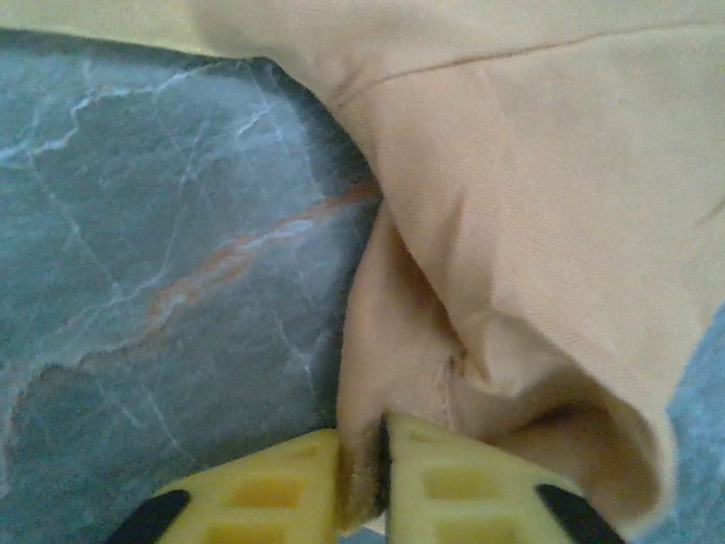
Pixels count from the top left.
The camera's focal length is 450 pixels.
Prompt: I need the actual distance from the point at x=160, y=408 to the point at x=522, y=175, not the on-screen one. [inches]
Response: 3.5 inches

Prompt: What depth does the camera see the point at x=163, y=67 at, in inches?
Response: 2.7 inches

Prompt: How far does the camera sit from the point at x=84, y=125, in inches?
Response: 2.6 inches

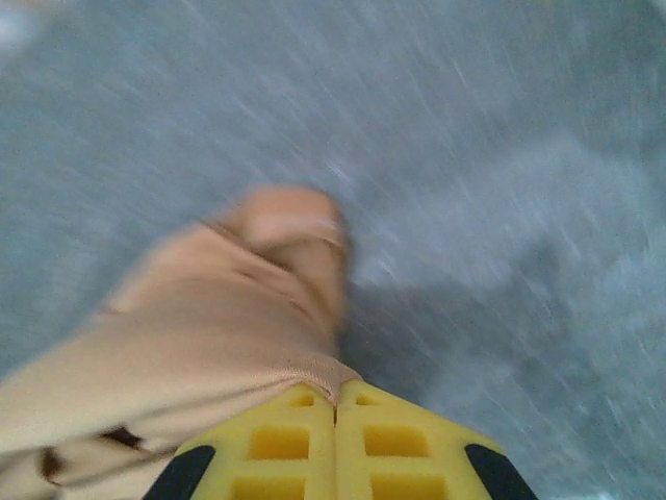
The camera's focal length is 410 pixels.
Prompt: I need the actual distance from the point at x=185, y=29 to the point at x=185, y=78, not the on-screen one. [inches]
Response: 1.6 inches

Prompt: What depth does the camera see the point at x=185, y=29 at, in inches?
Response: 12.9 inches

Prompt: How far does the camera sit from the point at x=185, y=78, in inches?
Response: 12.8 inches

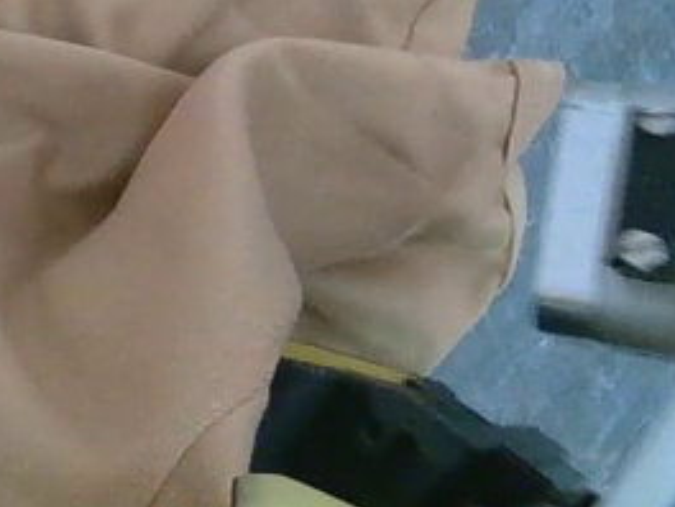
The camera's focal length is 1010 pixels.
Prompt: I need the actual distance from the point at x=364, y=449 to the point at x=77, y=183, not the on-screen one. [inches]
Response: 3.3 inches

Prompt: What depth does the camera see the point at x=88, y=39 at, in inches?
Response: 8.1 inches

Prompt: How far does the camera sit from the point at x=147, y=52, in inches?
Response: 8.4 inches

